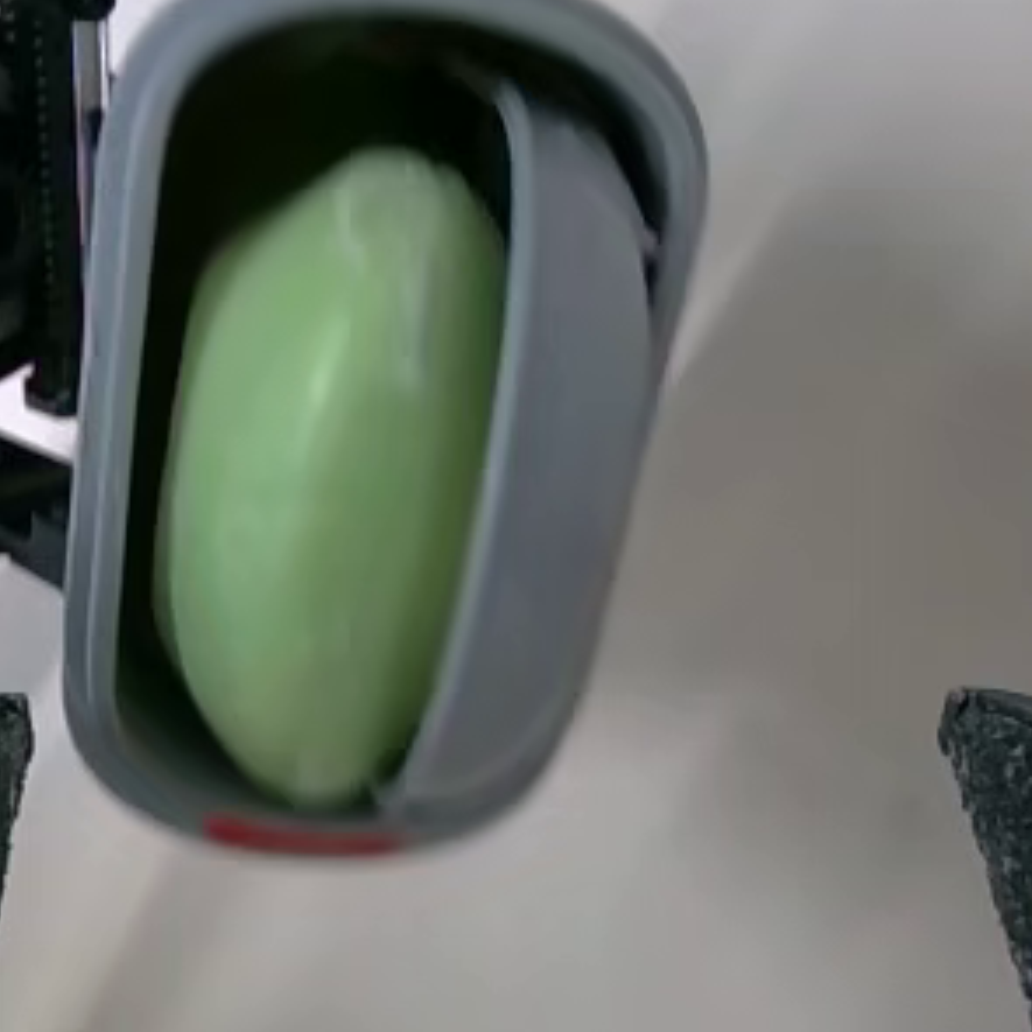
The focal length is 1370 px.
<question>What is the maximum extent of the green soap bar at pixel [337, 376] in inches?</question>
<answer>1.8 in end to end.</answer>
